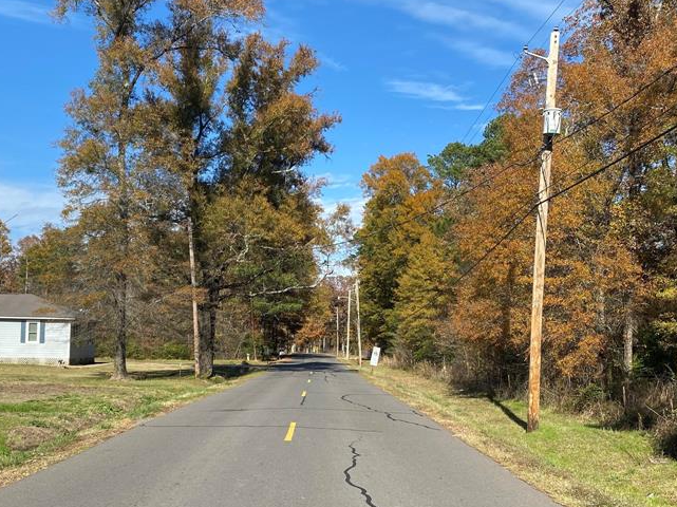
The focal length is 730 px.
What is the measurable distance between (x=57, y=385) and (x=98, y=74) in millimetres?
13682

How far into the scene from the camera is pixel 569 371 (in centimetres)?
2020

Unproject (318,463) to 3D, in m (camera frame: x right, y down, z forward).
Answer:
(-0.30, 3.16, 10.77)

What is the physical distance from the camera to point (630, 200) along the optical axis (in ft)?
67.0

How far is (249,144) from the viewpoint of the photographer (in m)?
36.9

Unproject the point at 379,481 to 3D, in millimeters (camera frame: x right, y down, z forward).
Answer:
(544, 3027, 9562)

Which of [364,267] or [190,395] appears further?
[364,267]

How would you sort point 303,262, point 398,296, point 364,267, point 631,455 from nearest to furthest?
point 631,455 → point 303,262 → point 398,296 → point 364,267

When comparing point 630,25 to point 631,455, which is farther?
point 630,25

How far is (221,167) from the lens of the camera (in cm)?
3740

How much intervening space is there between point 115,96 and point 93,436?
2120 centimetres

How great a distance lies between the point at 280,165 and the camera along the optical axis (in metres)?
39.1

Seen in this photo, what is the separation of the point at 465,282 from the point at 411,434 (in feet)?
47.0

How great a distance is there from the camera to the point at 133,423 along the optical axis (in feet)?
52.5

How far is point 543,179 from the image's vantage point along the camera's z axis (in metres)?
17.0

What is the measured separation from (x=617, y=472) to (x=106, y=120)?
25.4m

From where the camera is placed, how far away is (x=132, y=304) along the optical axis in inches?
1236

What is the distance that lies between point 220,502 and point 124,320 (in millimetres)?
24779

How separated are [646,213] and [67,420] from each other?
608 inches

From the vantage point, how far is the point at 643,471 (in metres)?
12.1

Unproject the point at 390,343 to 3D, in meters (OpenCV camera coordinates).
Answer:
(4.21, 7.49, 60.33)

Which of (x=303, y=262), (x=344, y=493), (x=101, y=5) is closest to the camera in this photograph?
(x=344, y=493)

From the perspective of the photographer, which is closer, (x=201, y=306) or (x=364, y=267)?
(x=201, y=306)
